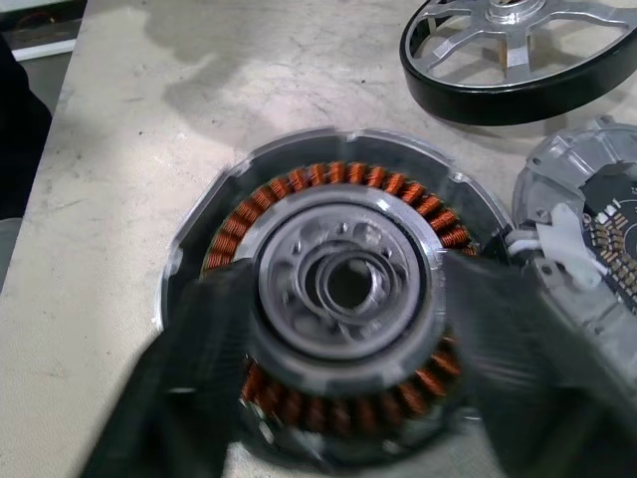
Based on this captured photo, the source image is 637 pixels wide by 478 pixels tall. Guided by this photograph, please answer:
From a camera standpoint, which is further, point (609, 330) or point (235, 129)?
point (235, 129)

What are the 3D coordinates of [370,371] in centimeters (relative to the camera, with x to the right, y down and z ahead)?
(1.4, 3.2, 9.5)

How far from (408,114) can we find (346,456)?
12.6 centimetres

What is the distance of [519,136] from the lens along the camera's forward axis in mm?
146

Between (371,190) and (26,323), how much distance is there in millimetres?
128

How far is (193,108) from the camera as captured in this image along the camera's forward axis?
176 millimetres

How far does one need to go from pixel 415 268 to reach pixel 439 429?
0.040 meters

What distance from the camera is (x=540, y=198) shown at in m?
0.106

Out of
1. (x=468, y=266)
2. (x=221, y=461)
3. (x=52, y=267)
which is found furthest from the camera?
(x=52, y=267)

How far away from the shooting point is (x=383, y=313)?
101mm

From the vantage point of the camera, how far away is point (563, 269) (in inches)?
3.67

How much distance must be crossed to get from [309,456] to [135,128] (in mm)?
151

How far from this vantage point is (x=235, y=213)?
0.395ft

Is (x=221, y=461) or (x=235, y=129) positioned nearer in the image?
(x=221, y=461)

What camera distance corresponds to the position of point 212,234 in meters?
0.120

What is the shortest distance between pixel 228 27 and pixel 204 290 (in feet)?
0.539

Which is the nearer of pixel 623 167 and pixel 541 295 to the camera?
pixel 541 295

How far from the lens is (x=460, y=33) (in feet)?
0.469

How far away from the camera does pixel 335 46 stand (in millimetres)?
182

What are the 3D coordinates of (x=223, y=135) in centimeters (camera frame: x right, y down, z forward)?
(-3.7, -4.4, 16.6)

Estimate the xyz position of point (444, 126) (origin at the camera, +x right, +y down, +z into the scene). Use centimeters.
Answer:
(5.2, -4.4, 15.4)

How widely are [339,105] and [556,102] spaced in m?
0.079

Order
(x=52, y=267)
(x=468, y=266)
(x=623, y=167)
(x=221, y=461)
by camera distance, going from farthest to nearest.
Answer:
1. (x=52, y=267)
2. (x=623, y=167)
3. (x=468, y=266)
4. (x=221, y=461)
